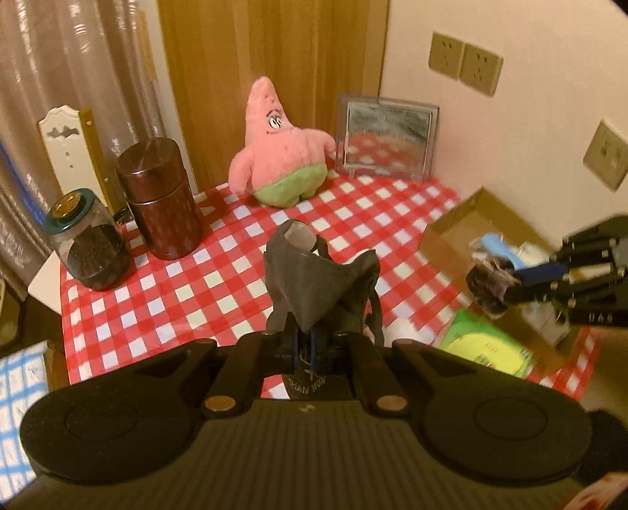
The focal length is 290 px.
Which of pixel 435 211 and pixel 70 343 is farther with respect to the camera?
pixel 435 211

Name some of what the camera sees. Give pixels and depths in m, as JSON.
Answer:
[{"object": "brown canister", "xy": [157, 196], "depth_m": 0.397}, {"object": "wall", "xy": [491, 164], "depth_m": 0.496}, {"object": "cardboard box", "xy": [463, 224], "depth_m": 0.535}, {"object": "curtain", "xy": [98, 59], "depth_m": 0.772}]

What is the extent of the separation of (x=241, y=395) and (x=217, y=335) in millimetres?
370

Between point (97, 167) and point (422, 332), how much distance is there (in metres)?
0.995

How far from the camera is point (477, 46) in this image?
38.3 cm

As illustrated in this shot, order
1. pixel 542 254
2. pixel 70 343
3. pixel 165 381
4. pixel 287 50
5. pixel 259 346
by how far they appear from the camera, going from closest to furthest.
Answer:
pixel 165 381, pixel 259 346, pixel 70 343, pixel 542 254, pixel 287 50

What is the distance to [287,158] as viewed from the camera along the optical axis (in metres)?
0.488

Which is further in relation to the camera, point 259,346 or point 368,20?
point 368,20

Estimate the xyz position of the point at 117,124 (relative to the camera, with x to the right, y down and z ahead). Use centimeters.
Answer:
(-83.4, -55.2, 102.0)

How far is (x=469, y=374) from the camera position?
0.067 meters

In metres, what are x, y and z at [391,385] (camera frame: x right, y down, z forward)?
(0.022, 0.035, 0.067)

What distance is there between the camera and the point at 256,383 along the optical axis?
7.4cm

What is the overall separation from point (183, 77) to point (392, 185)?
0.477 m

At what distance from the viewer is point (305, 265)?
0.441 feet

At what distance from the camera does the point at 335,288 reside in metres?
0.133

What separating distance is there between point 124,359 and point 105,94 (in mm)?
1141

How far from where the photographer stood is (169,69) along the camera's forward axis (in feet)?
1.285

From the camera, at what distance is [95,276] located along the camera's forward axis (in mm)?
402
